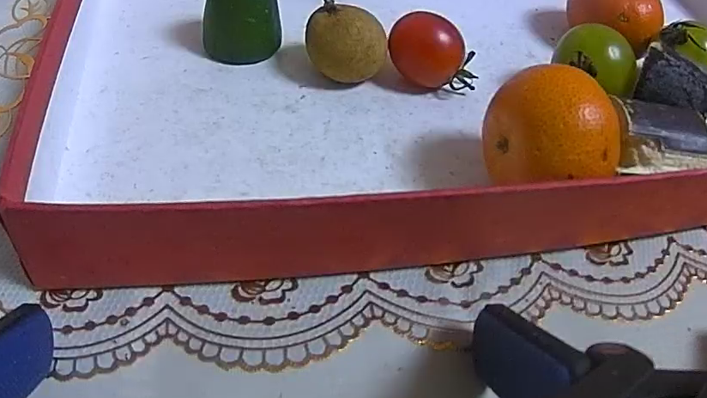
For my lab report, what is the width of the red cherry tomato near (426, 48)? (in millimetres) 27 millimetres
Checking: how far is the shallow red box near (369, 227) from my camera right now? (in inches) 6.0 inches
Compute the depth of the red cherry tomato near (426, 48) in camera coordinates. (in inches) 8.5 inches
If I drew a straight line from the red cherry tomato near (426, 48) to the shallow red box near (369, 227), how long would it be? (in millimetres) 89 millimetres
